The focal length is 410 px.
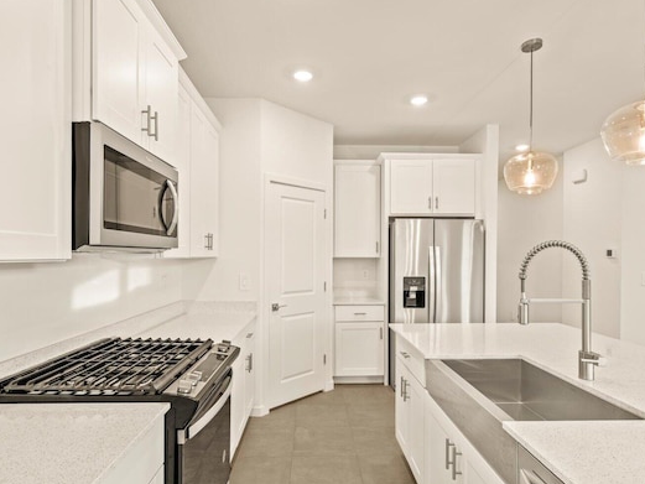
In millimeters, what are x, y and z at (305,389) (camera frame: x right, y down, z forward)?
(-160, 1373, 3793)

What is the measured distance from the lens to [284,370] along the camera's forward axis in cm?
359

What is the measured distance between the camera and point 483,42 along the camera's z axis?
8.74ft

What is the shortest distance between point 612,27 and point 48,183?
3.02m

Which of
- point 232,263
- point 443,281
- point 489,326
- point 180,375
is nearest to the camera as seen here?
point 180,375

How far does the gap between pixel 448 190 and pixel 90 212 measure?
3.73 m

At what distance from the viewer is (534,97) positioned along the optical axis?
3623 millimetres

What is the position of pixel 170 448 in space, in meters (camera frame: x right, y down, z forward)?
(-0.46, 0.62, 1.21)

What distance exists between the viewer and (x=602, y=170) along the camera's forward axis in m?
4.80

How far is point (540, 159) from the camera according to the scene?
2.89 metres

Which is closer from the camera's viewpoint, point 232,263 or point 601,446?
point 601,446

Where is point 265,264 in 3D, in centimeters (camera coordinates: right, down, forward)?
(-48, 19, 347)

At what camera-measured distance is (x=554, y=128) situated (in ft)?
14.9

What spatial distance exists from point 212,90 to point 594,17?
8.68ft

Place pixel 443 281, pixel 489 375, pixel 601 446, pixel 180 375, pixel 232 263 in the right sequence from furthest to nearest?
pixel 443 281 > pixel 232 263 > pixel 489 375 > pixel 180 375 > pixel 601 446

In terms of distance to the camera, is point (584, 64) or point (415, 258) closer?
point (584, 64)

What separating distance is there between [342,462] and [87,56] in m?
2.52

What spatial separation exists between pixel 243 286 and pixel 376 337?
162 centimetres

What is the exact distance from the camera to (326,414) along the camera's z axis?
3.42m

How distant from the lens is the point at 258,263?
3.44 m

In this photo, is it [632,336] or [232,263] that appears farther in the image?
[632,336]

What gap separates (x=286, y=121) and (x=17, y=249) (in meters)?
3.00

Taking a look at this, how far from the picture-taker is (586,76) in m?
3.19
